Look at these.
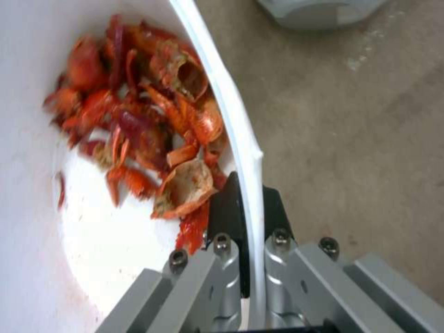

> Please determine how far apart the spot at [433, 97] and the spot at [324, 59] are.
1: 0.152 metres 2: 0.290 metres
2
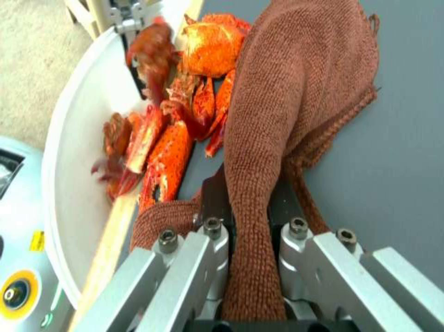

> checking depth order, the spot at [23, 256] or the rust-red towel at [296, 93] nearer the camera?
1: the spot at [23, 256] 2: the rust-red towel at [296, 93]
2
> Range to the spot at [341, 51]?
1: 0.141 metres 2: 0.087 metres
1
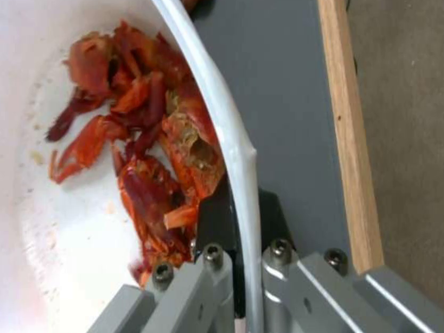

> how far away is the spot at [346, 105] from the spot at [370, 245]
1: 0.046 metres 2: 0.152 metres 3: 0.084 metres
3
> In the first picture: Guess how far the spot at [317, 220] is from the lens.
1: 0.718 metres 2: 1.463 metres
1
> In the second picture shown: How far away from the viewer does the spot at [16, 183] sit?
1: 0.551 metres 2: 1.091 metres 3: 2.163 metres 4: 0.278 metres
1
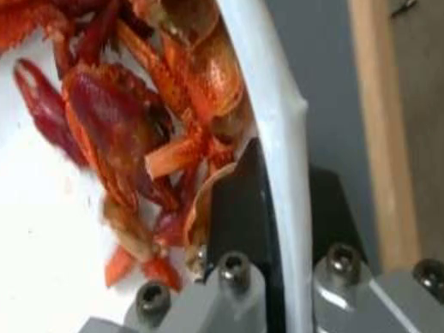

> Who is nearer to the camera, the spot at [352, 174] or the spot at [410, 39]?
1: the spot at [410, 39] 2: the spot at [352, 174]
2
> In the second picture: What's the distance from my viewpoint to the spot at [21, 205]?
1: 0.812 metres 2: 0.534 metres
2
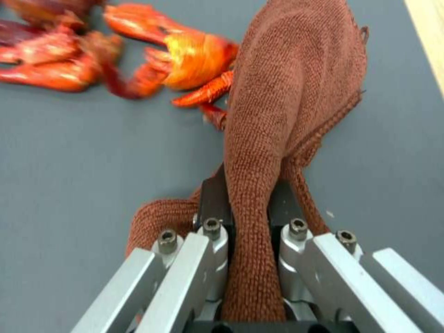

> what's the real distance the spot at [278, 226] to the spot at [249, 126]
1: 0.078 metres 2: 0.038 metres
2
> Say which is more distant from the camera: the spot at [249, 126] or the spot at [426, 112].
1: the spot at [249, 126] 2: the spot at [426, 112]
2
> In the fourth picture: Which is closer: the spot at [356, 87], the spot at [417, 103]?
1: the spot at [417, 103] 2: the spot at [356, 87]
2
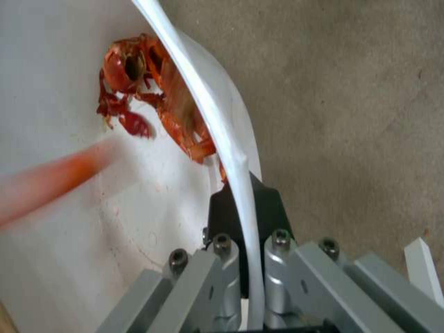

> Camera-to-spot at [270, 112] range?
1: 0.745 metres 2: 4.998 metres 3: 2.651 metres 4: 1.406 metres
1
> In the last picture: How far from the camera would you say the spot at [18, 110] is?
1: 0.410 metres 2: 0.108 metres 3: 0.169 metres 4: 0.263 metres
3
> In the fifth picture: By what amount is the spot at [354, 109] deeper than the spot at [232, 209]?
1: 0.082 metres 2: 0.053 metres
1
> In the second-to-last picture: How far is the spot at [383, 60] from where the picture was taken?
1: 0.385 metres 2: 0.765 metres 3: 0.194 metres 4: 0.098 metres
3
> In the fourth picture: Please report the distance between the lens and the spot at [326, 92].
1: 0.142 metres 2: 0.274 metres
2
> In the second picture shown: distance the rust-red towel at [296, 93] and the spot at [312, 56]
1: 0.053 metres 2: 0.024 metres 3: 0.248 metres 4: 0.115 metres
2
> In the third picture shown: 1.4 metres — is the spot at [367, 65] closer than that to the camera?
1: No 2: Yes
2
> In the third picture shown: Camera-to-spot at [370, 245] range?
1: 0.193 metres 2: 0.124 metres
1
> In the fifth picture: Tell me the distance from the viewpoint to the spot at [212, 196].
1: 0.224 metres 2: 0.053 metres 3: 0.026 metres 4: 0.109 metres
4
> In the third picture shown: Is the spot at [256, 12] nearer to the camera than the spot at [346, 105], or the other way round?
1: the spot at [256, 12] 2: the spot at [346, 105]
2
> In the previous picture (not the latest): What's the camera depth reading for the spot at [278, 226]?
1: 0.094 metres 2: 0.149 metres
1
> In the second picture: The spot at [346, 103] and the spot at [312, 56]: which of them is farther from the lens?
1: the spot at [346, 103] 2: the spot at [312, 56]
1
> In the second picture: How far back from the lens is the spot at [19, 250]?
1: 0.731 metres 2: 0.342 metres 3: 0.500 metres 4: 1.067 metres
3
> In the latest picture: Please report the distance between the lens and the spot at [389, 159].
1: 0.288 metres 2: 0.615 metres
2
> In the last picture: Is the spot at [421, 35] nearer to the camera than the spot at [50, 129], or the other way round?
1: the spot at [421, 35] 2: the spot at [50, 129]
2
